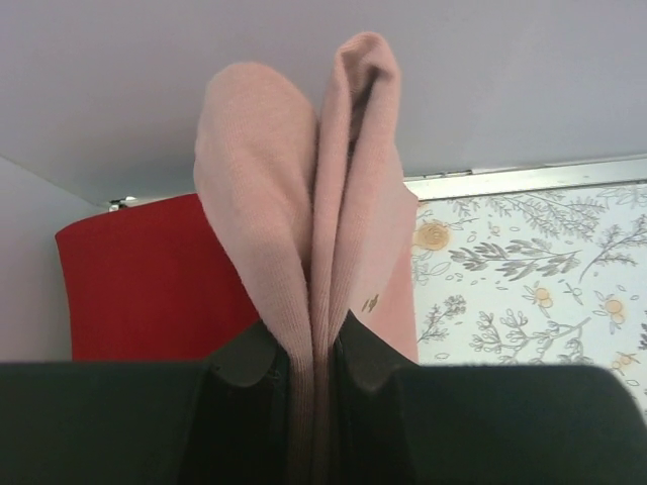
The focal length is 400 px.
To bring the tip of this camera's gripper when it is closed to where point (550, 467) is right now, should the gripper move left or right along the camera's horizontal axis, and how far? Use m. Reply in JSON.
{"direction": "right", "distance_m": 0.018}

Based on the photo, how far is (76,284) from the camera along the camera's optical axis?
320mm

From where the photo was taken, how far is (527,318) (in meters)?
0.336

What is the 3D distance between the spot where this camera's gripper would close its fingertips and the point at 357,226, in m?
0.050

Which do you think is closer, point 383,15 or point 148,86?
point 383,15

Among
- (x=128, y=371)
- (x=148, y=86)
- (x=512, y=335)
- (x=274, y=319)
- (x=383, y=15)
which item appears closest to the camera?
(x=128, y=371)

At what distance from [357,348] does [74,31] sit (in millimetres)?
212

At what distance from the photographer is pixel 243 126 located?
99 mm

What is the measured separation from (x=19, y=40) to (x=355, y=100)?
0.193m

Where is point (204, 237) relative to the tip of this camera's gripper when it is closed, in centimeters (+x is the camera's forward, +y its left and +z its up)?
(15.9, 8.5, 2.4)

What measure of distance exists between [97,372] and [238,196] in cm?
7.2

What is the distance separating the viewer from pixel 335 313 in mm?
98

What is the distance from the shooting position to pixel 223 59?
0.219m

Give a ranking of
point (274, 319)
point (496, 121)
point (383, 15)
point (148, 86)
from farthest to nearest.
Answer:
1. point (496, 121)
2. point (148, 86)
3. point (383, 15)
4. point (274, 319)

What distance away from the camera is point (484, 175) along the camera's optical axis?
374 mm

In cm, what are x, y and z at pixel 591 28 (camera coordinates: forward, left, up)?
(20.7, -14.6, 11.5)

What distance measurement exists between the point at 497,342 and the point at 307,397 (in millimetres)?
295

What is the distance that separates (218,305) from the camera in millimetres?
293

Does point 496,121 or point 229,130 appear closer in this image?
point 229,130

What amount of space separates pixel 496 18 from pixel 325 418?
0.209 meters

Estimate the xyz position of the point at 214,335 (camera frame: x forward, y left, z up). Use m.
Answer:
(0.288, 0.073, -0.065)

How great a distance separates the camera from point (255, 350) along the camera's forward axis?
85 millimetres

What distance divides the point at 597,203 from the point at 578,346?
0.130 meters

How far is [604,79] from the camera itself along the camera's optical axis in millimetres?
248

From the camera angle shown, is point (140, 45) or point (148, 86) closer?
point (140, 45)

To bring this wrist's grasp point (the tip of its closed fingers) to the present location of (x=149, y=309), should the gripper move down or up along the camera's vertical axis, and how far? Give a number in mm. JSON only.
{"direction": "down", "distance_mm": 31}

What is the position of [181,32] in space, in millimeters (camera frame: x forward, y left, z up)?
(199, 68, 108)
